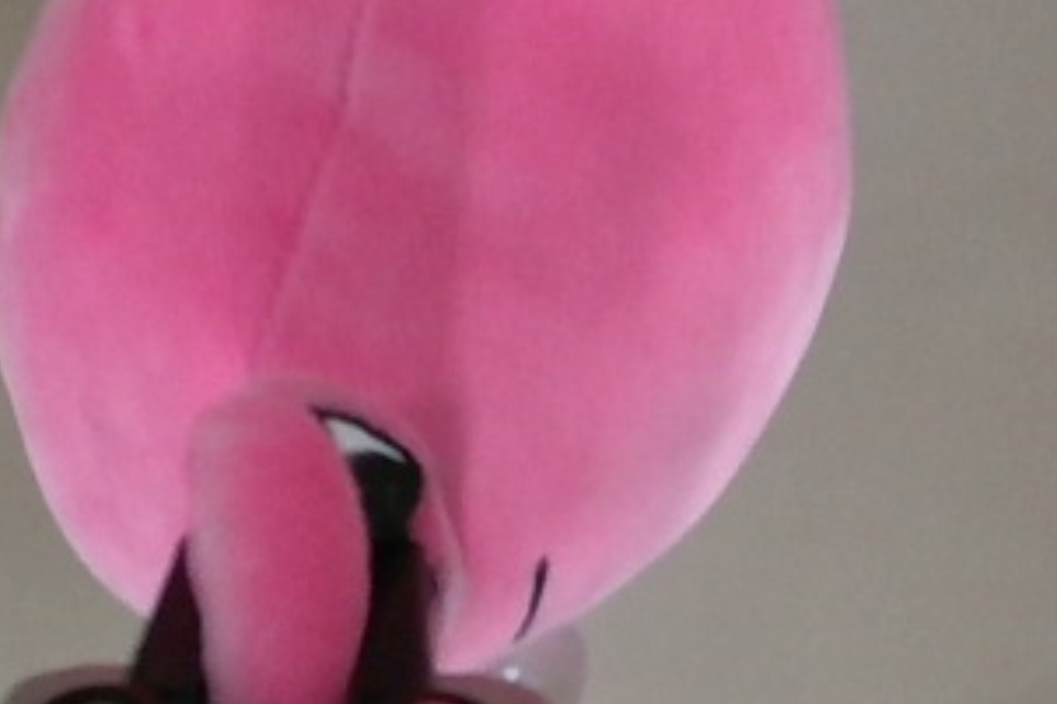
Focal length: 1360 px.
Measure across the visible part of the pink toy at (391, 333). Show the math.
Physical size: about 12.2 cm
Edges: (5, 112), (701, 510)
Size in the image = sqrt((701 - 5)^2 + (510 - 112)^2) = 802 px
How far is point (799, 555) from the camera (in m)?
0.829
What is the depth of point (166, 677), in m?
0.131
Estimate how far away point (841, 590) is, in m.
0.840
